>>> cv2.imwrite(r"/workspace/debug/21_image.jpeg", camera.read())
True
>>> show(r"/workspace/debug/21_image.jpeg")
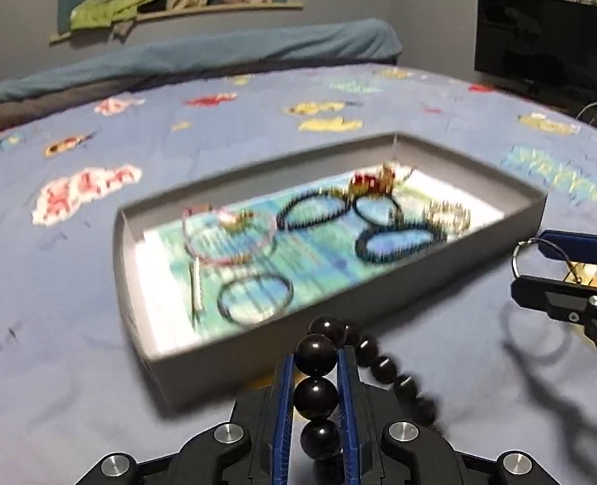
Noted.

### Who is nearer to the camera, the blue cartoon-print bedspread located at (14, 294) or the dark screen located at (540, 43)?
The blue cartoon-print bedspread

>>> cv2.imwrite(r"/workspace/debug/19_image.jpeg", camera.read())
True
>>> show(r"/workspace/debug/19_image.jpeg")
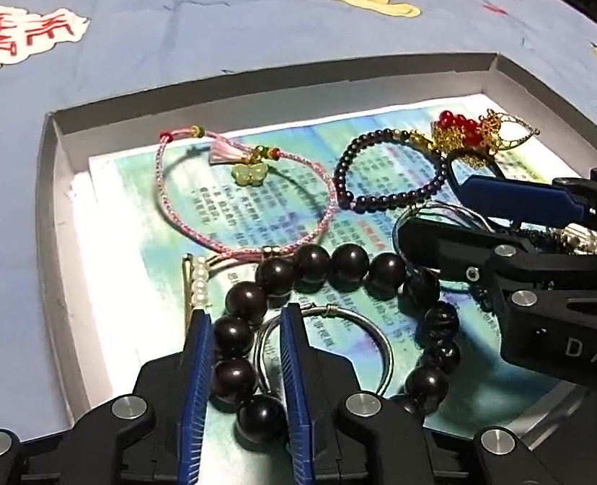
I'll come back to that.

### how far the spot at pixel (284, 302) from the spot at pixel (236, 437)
2 inches

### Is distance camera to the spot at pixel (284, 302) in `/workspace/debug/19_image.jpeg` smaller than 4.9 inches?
No

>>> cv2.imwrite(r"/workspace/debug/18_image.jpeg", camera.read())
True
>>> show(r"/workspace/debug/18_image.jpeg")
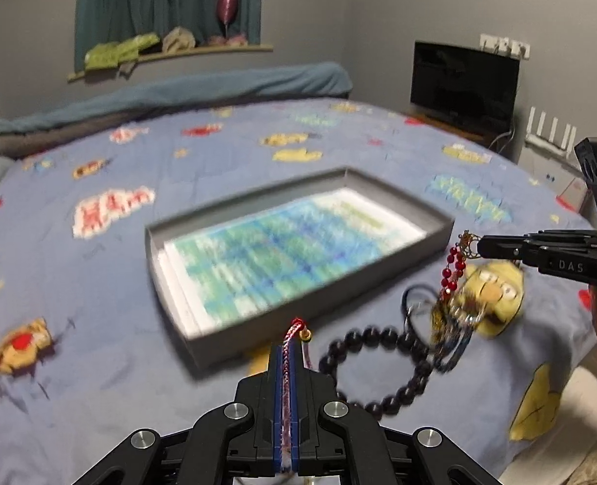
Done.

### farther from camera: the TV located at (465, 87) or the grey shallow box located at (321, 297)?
The TV

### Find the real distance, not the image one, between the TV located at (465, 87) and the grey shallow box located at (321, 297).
66 inches

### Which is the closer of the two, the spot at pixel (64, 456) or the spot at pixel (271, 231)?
The spot at pixel (64, 456)

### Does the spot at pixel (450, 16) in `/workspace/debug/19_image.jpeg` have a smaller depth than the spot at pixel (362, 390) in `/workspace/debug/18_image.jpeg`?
No

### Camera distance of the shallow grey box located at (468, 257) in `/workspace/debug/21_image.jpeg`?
8 inches

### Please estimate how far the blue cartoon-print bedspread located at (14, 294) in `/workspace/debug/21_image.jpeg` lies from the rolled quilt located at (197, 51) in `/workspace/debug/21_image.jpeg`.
43 inches

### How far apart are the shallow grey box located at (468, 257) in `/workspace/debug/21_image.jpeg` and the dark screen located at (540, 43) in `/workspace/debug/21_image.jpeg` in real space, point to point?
64 inches

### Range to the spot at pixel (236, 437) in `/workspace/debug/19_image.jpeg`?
5 inches

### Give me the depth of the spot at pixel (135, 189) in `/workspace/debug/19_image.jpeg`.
7 inches

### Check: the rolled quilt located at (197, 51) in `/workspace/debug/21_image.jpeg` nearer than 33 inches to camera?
No

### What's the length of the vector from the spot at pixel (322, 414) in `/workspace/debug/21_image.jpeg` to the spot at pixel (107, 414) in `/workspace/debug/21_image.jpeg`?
5 inches

